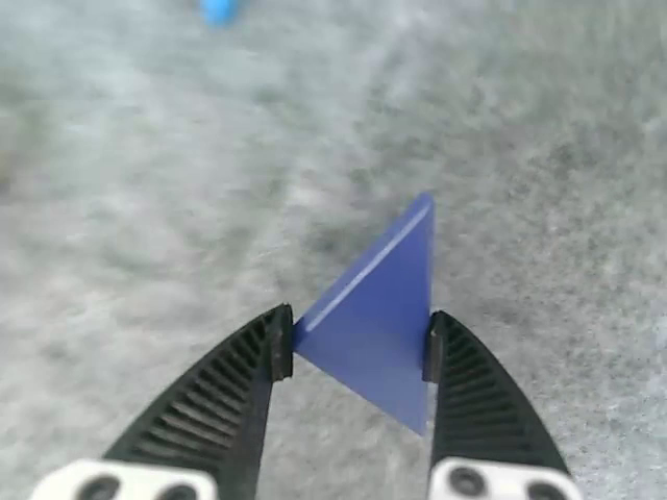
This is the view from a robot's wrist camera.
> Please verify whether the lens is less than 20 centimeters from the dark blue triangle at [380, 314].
Yes.
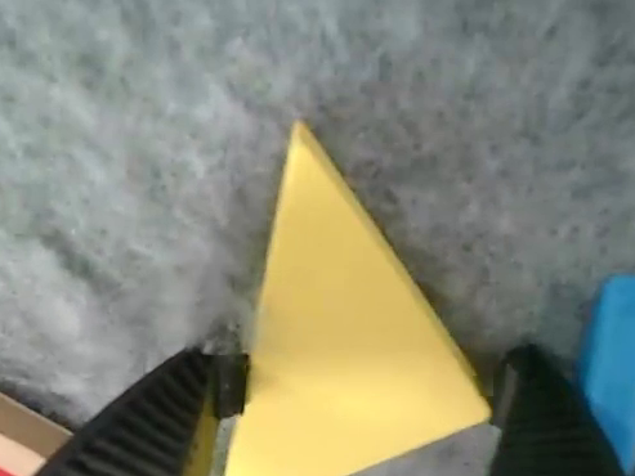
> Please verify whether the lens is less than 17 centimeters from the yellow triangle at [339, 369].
Yes.
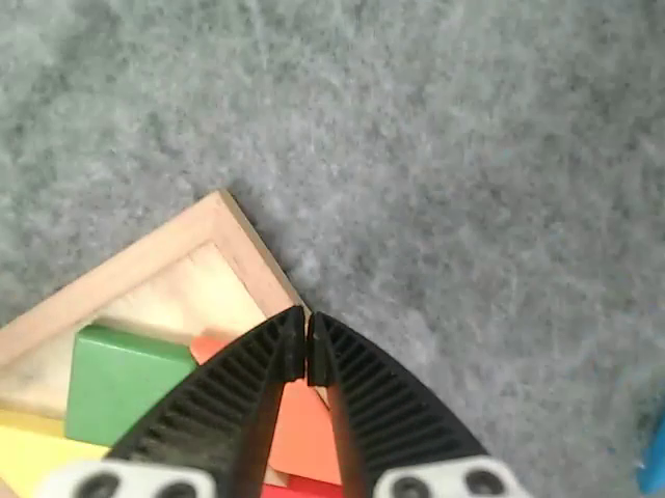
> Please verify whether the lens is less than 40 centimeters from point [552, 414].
Yes.
